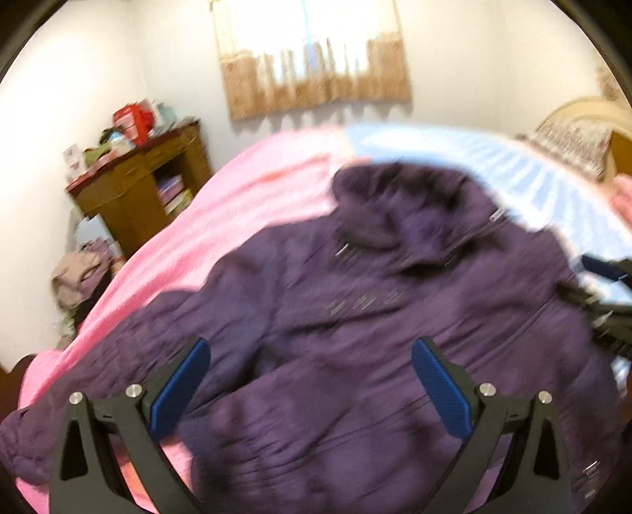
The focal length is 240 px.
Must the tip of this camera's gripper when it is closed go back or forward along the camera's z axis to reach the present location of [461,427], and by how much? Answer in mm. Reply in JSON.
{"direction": "back", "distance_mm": 76}

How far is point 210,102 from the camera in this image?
1.558 m

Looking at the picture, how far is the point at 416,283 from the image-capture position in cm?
22.4

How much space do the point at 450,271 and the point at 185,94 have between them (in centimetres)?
232.6

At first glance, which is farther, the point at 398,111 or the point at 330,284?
the point at 398,111

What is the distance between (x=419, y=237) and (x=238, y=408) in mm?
253

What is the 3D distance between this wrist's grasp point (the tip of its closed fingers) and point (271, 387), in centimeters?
7.0

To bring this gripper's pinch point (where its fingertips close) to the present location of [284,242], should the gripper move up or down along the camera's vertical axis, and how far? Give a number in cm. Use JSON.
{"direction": "up", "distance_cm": 6.4}

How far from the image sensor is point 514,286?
7.17 inches

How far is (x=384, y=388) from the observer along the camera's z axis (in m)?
0.155

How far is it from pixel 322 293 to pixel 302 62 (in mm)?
1881

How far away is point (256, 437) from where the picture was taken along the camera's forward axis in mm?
137

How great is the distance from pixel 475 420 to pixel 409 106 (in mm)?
2070

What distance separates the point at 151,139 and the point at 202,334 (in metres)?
1.670

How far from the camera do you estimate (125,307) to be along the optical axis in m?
0.254

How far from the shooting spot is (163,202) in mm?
1353

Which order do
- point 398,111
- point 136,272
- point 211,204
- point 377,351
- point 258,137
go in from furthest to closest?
point 258,137 > point 398,111 > point 211,204 > point 136,272 > point 377,351

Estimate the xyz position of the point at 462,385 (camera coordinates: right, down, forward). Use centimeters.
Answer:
(5.4, 4.1, 6.5)

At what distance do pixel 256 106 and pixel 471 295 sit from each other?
196.3cm

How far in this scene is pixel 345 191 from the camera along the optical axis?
278 mm

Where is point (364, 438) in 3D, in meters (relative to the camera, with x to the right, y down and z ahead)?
(0.037, 0.112, 0.129)

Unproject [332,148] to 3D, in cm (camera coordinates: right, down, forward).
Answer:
(7.3, -36.7, 67.0)

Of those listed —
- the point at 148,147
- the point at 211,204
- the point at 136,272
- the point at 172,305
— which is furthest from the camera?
the point at 148,147

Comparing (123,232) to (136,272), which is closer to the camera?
(136,272)

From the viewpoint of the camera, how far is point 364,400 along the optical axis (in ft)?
0.492

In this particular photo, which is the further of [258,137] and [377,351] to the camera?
[258,137]

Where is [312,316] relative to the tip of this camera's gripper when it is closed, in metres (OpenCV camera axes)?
(0.003, 0.005, 0.075)
